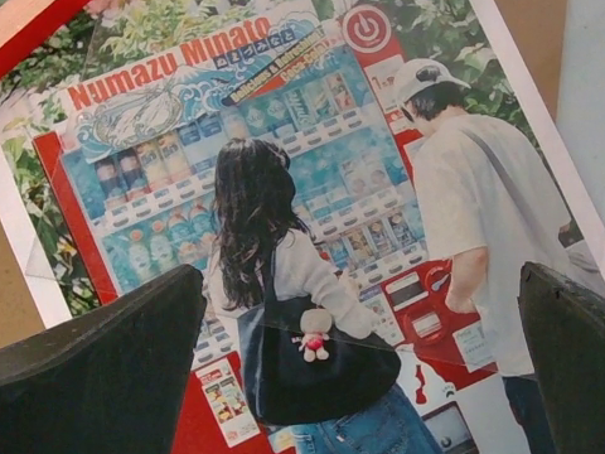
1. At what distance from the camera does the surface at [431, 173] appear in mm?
298
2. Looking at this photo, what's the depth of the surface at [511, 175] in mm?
297
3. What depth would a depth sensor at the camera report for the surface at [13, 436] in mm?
74
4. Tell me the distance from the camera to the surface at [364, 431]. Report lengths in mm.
289
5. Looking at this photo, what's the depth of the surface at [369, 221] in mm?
297
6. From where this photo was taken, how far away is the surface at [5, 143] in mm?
305
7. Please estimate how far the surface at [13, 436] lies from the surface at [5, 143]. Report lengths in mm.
271
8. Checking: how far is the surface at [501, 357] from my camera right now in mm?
290
